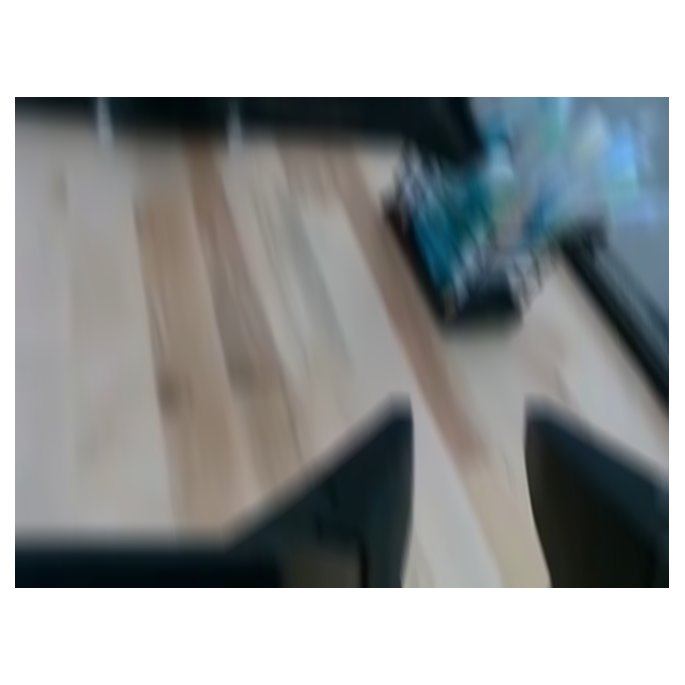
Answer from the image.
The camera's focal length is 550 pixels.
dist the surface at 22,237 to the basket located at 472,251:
31.4 centimeters.
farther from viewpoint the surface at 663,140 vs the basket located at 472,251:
The surface at 663,140.
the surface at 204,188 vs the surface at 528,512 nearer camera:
The surface at 528,512.
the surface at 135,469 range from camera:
32.2 centimeters.
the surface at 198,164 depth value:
50.0 centimeters.
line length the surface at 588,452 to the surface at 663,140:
388.5 centimeters.
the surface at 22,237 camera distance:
40.4 centimeters.
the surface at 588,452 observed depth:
7.8 centimeters.
